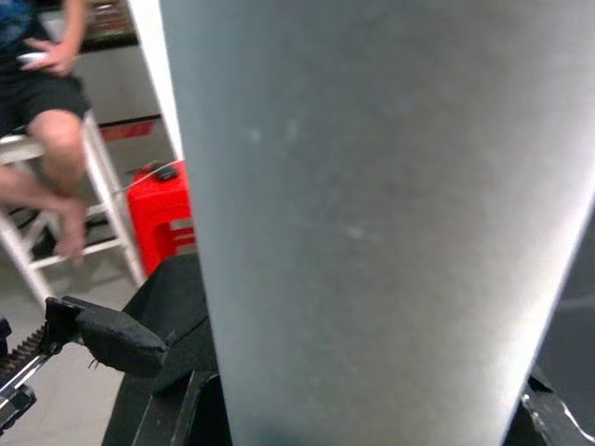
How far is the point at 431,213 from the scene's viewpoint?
4.4 cm

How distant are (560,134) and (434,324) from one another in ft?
0.090

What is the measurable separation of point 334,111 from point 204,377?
5.0 cm

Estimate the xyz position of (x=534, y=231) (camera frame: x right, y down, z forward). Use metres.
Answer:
(0.030, 0.002, 0.047)

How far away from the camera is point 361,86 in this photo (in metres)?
0.040

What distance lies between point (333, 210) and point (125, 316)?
17.7 cm

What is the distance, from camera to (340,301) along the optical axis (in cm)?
5.0

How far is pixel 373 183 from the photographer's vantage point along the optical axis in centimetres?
4.3

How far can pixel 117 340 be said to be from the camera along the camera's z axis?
0.589 feet

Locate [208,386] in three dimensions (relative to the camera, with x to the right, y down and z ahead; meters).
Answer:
(-0.015, 0.029, 0.065)

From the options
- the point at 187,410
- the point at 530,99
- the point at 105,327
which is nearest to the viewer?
the point at 530,99

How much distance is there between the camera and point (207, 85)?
0.149ft

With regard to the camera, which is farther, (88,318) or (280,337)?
(88,318)

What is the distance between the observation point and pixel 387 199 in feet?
0.144

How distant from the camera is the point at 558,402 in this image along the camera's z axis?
0.212 feet

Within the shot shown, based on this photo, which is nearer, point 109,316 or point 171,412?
point 171,412

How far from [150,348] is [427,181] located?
16.9cm

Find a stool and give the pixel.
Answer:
[160, 204]
